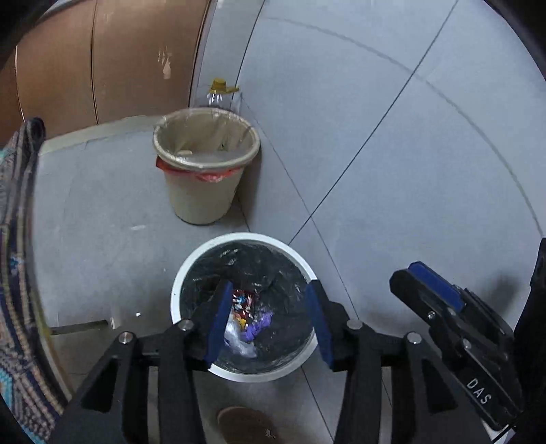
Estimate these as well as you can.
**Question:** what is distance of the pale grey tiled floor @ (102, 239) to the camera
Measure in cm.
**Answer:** The depth is 50.7 cm.

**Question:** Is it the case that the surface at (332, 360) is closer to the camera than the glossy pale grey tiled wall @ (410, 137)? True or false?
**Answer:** true

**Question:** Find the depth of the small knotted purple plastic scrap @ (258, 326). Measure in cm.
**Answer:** The camera is 41.9 cm from the small knotted purple plastic scrap @ (258, 326).

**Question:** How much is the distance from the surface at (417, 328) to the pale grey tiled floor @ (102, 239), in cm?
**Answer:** Straight line: 78.9 cm.

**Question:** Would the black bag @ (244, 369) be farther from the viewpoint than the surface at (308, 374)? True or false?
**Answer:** false

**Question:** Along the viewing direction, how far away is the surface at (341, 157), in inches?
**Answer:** That's 11.4 in.

